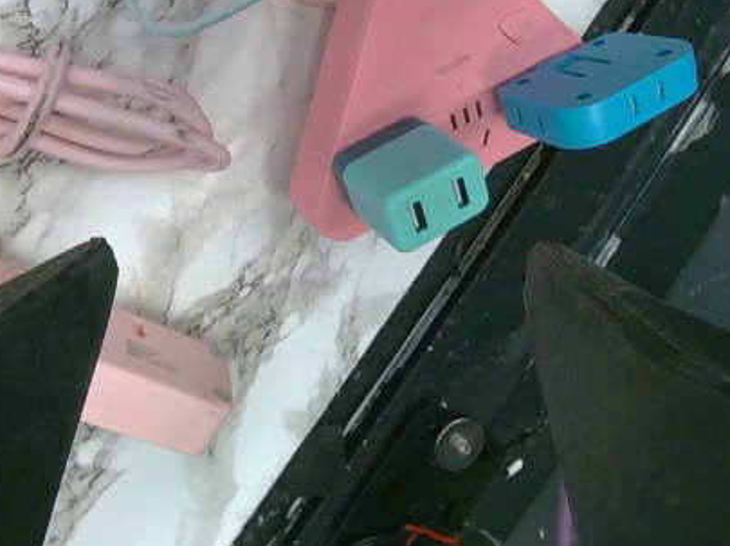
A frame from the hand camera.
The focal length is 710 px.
If the hand sits mid-frame, which side of it, left or right, has more room to spare because of the blue oblong plug seen at [595, 89]?
Answer: left
When the blue oblong plug seen at [595, 89] is dragged toward the photo's centre, which side of it leads, left or right?
Answer: left
